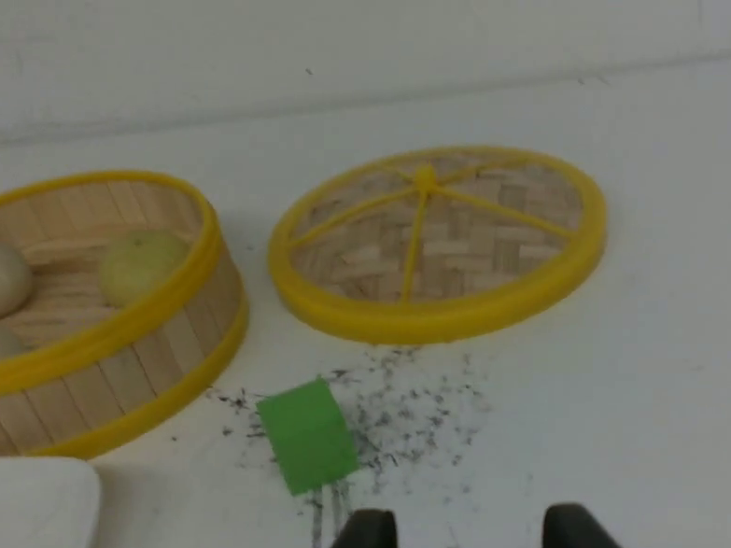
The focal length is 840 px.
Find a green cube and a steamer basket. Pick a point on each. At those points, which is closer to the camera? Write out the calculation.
Green cube: pixel (303, 421), depth ≈ 38.9 cm
Steamer basket: pixel (120, 365), depth ≈ 42.8 cm
Compare the depths: 38.9 < 42.8
Closer: green cube
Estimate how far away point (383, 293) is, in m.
0.488
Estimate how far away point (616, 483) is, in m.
0.376
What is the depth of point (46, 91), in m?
0.793
